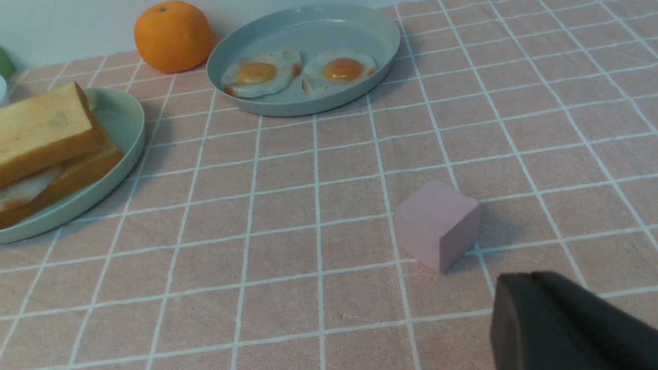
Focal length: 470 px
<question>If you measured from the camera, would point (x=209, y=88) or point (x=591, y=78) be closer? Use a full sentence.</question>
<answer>Of point (x=209, y=88) and point (x=591, y=78), the camera is closer to point (x=591, y=78).</answer>
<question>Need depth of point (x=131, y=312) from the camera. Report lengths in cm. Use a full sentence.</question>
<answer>In this image, the depth of point (x=131, y=312) is roughly 28.8cm.</answer>
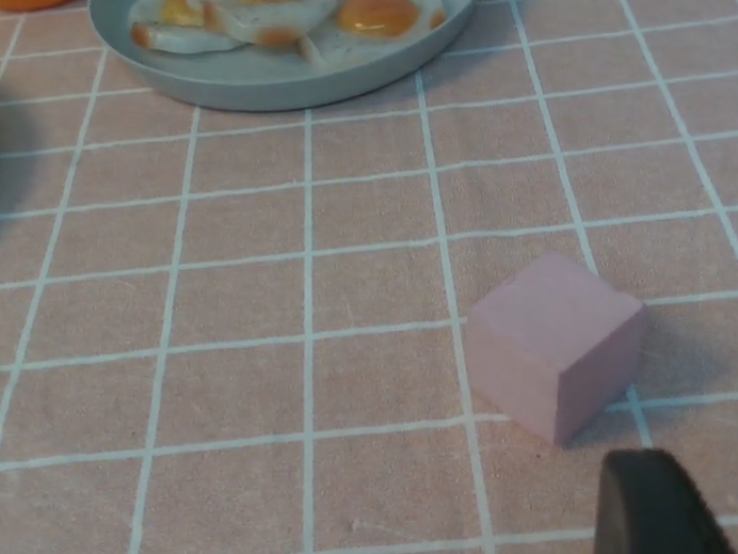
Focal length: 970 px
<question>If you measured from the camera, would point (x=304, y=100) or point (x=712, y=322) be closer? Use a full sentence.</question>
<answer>Of point (x=304, y=100) and point (x=712, y=322), the camera is closer to point (x=712, y=322).</answer>
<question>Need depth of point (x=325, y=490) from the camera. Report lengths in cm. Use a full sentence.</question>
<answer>In this image, the depth of point (x=325, y=490) is roughly 26.7cm.</answer>
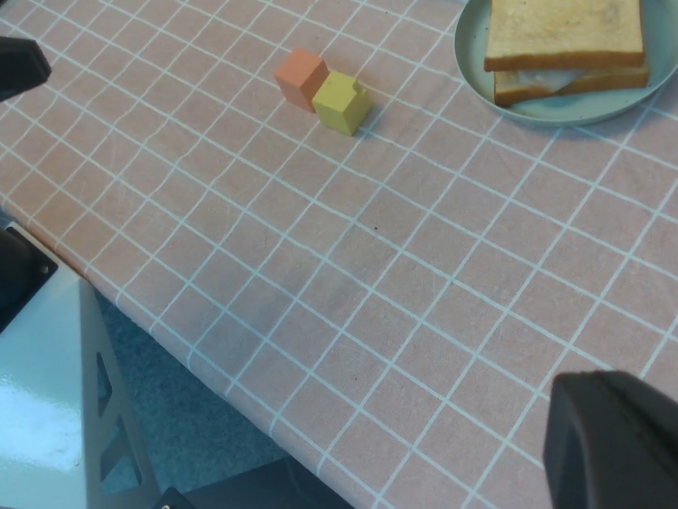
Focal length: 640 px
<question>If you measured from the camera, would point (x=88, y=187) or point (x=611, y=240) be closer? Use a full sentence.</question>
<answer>Of point (x=88, y=187) and point (x=611, y=240), the camera is closer to point (x=611, y=240).</answer>
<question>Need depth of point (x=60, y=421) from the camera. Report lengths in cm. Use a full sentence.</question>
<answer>In this image, the depth of point (x=60, y=421) is roughly 53.4cm.</answer>
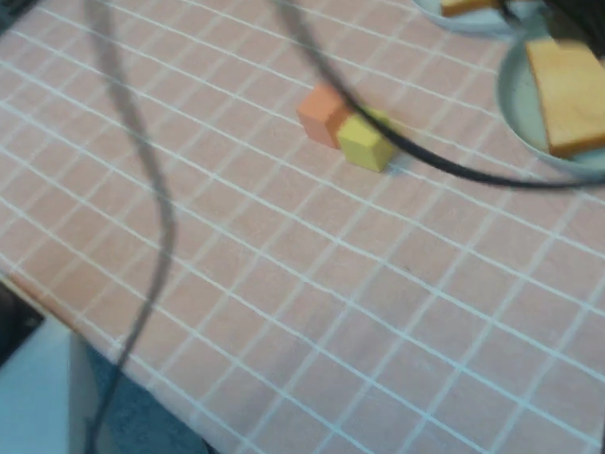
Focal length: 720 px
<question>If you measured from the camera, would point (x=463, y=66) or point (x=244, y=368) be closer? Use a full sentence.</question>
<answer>Of point (x=463, y=66) and point (x=244, y=368), the camera is closer to point (x=244, y=368).</answer>
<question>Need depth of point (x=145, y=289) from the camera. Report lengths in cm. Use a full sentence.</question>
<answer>In this image, the depth of point (x=145, y=289) is roughly 60.7cm.</answer>
